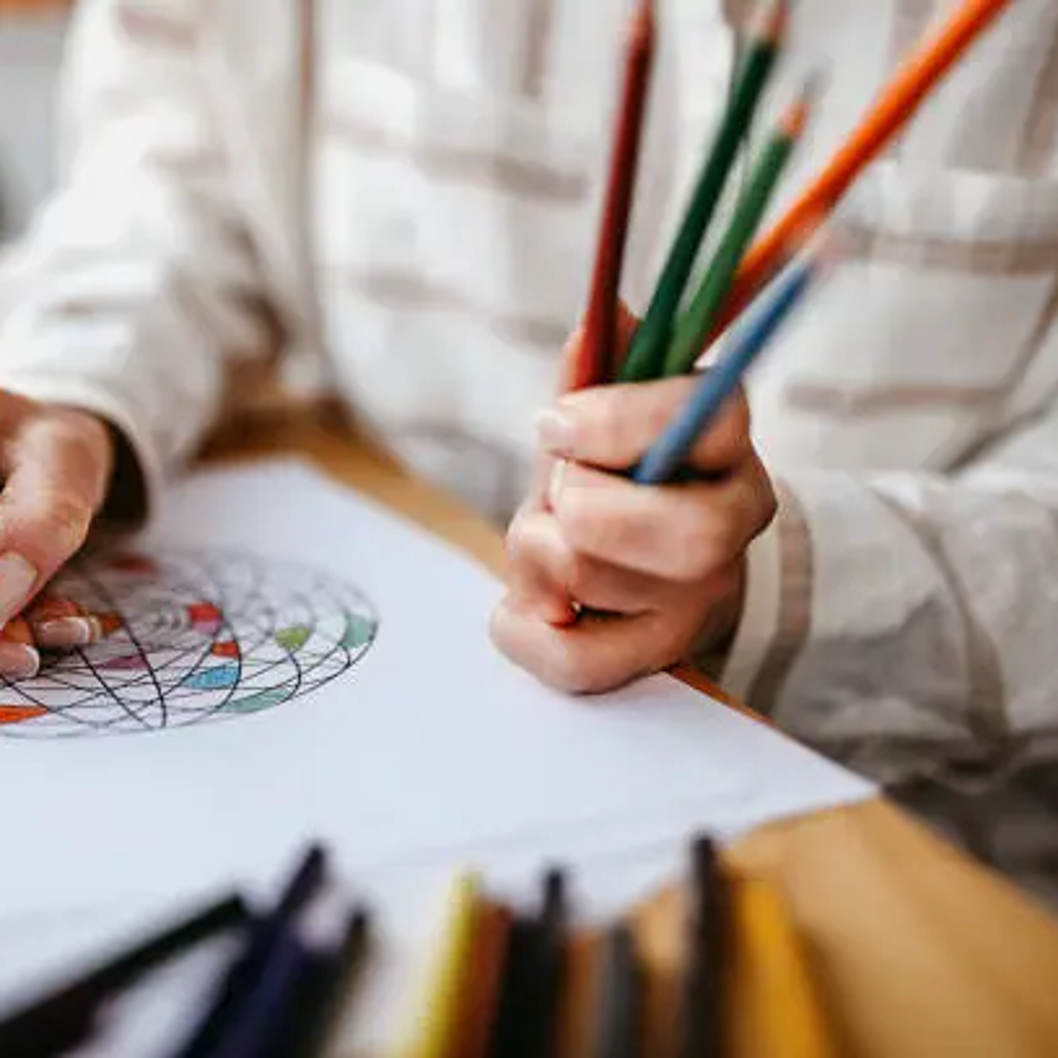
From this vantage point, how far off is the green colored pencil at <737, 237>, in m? 0.491 m.
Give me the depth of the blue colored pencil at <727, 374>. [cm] Approximately 48.6 cm.
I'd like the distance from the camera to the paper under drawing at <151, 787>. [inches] 20.2 in, roughly.
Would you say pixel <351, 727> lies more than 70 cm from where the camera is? nope
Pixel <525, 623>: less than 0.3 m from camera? nope
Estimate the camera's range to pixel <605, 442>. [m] That's 0.521 m.
